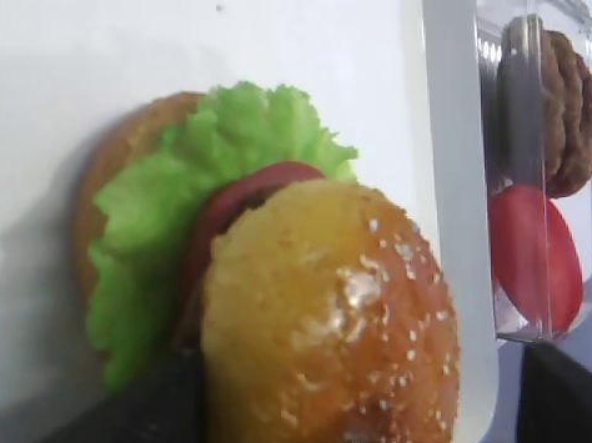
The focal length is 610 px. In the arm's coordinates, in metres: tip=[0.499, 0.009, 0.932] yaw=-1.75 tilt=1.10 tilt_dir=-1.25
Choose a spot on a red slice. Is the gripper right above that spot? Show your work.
Red slice: at (250, 192)
Where the gripper would land: (362, 411)
Gap right in the image ≈ 0.003 m
Gap up in the image ≈ 0.047 m
Image right, in the arm's axes = (cos(yaw), sin(yaw)) = (cos(-1.75), sin(-1.75)) = (-0.178, -0.984)
Image up, in the arm's axes = (-sin(yaw), cos(yaw)) = (0.984, -0.178)
Move = gap right × image right + gap up × image up = 0.003 × (-0.178, -0.984) + 0.047 × (0.984, -0.178) = (0.046, -0.011) m
Goal = tip + move = (0.499, 0.009) + (0.046, -0.011) = (0.545, -0.002) m
Length of the move = √(0.046² + (-0.011)²) = 0.047 m
Lined up (within 0.02 m)? 0.047 ≥ 0.02, so no
